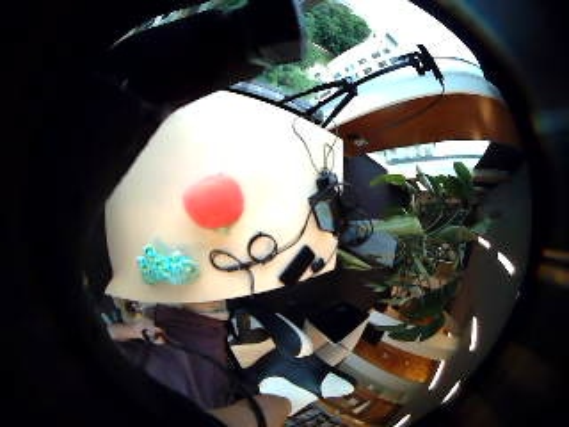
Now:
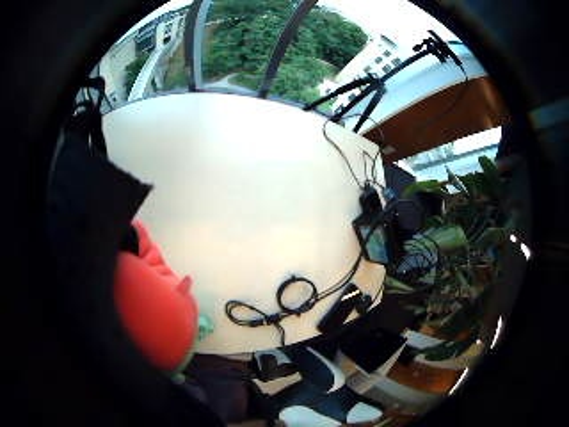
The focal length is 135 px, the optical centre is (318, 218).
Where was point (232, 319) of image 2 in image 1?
[214, 265]
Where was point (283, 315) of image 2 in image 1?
[253, 263]
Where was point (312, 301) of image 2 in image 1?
[273, 254]
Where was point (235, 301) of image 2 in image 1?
[217, 250]
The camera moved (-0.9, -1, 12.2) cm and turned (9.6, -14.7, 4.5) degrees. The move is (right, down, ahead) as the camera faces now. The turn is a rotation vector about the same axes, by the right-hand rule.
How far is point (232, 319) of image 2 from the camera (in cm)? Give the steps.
In image 1: (214, 265)
Lens distortion: too large to triangulate
Depth by eye ≈ 20.1 cm
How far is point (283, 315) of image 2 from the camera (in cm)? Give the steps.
In image 1: (253, 263)
Lens distortion: too large to triangulate
Depth by eye ≈ 25.9 cm
